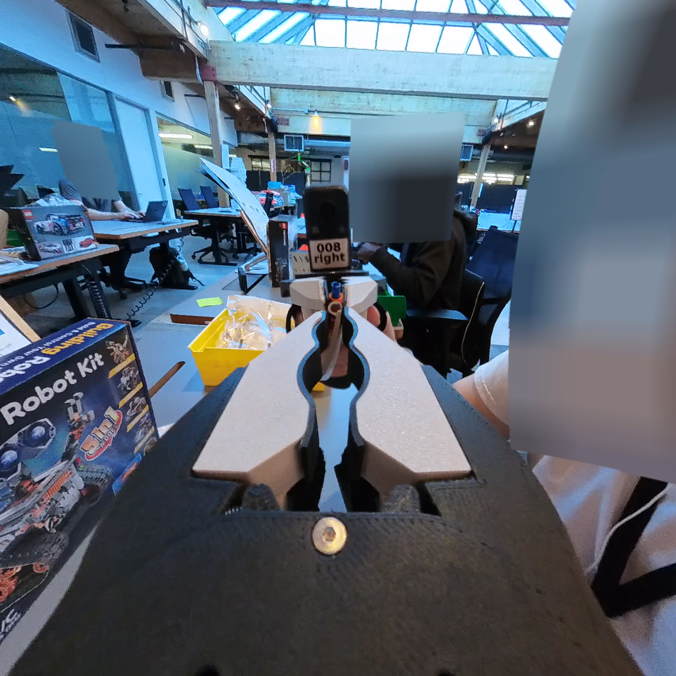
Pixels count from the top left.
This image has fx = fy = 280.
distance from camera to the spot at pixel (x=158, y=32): 4.66 metres.
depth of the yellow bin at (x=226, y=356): 0.57 metres.
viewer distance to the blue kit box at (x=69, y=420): 0.30 metres.
